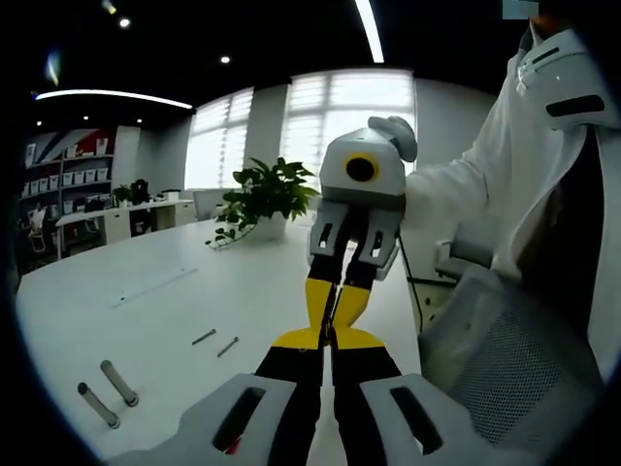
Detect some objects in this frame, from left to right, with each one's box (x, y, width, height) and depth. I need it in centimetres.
white desk: [55, 200, 139, 60], 257.8 cm
white window blind: [184, 88, 69, 101], 307.5 cm
green potted plant: [207, 157, 112, 92], 80.4 cm
white window blind: [281, 70, 135, 105], 238.1 cm
gray mesh chair: [435, 216, 65, 65], 168.3 cm

